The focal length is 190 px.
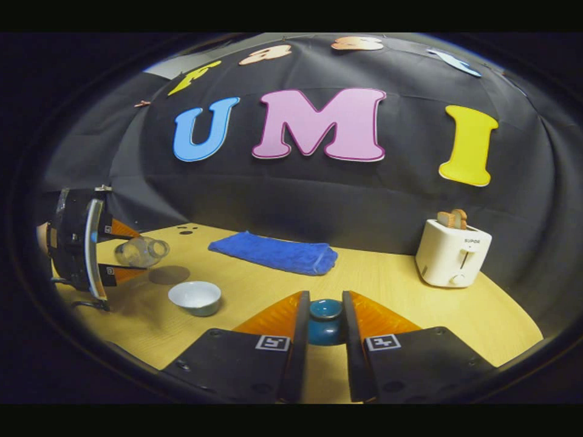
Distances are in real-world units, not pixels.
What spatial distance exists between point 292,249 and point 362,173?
0.295 meters

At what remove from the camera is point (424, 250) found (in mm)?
353

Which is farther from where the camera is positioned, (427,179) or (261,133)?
(261,133)

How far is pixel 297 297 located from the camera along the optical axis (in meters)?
0.129

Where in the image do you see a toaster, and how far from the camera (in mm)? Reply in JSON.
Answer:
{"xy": [453, 252], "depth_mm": 234}

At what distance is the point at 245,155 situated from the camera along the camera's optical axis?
0.535 meters

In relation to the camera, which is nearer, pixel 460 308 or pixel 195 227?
pixel 460 308

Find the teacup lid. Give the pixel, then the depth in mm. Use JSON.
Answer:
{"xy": [325, 314], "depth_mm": 108}

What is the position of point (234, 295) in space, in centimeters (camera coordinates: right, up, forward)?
(-10.4, -14.4, 27.8)

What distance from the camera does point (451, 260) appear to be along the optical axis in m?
0.237

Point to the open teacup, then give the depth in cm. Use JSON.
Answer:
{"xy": [195, 297], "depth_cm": 22.9}

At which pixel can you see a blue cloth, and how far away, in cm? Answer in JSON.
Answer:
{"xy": [275, 252], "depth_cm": 47.0}

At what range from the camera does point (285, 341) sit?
0.209ft

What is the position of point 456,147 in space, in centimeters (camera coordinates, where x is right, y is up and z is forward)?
(42.8, 24.3, 29.7)

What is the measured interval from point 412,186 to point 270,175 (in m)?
0.399

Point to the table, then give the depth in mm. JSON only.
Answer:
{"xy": [371, 278], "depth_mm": 342}

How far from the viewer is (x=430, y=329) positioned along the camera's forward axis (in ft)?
0.167

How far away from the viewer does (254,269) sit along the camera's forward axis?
0.386 m

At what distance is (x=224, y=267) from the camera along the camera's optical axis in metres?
0.384

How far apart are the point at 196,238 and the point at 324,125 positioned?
0.551 meters

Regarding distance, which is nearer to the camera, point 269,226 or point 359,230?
point 359,230
